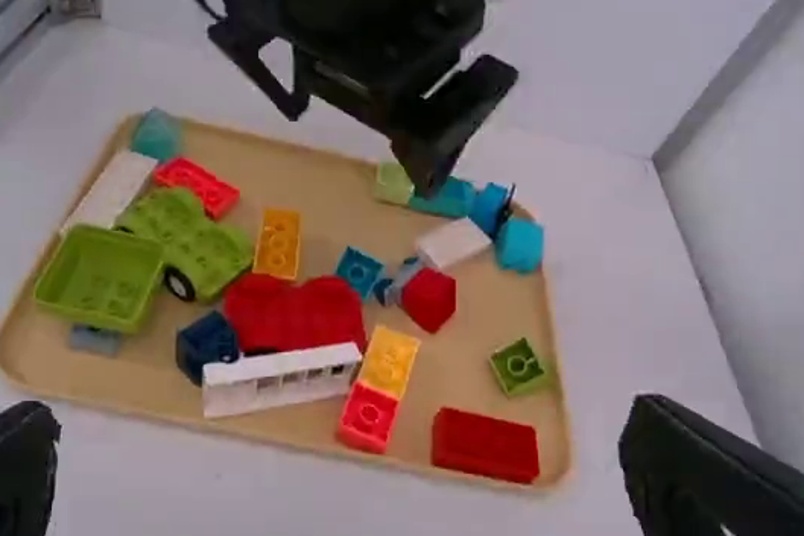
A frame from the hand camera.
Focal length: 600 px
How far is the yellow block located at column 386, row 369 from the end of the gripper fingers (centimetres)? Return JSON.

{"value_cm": 30.7}

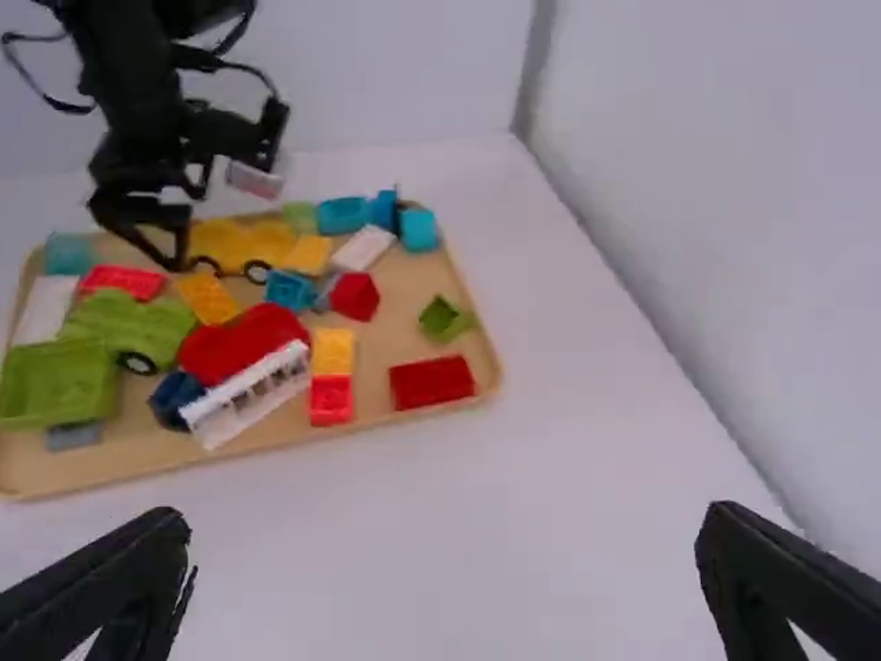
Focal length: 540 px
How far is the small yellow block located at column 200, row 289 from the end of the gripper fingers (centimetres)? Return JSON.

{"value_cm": 42.4}

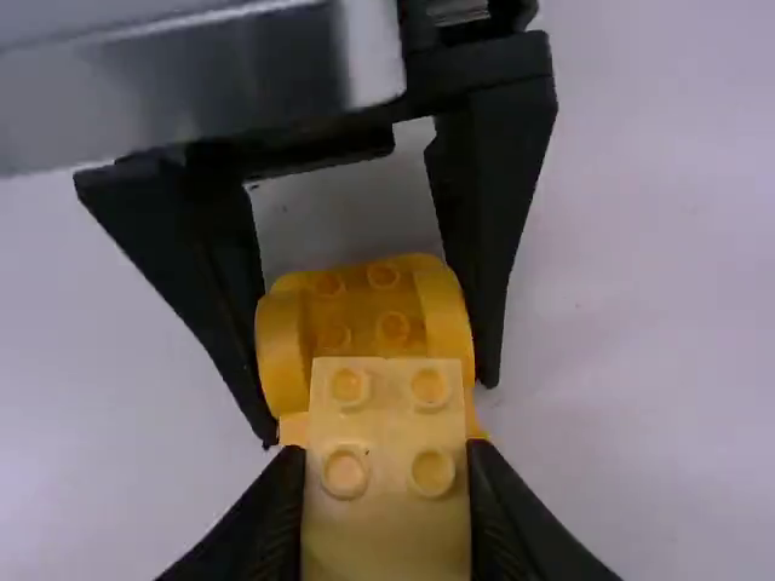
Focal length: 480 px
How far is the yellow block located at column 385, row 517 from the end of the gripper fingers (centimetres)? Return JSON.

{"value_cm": 0.9}

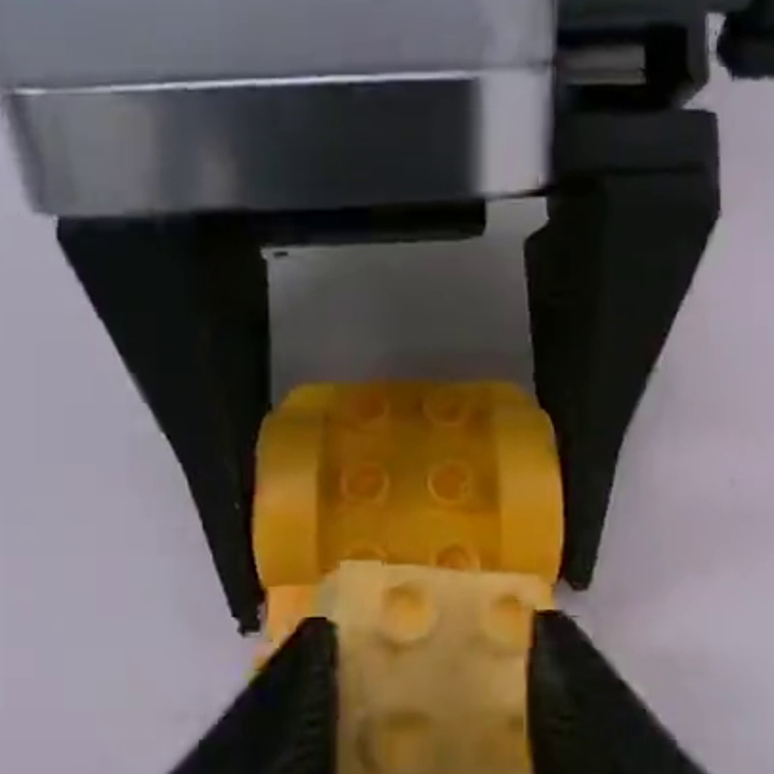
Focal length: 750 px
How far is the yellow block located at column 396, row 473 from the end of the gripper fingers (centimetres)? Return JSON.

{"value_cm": 5.1}

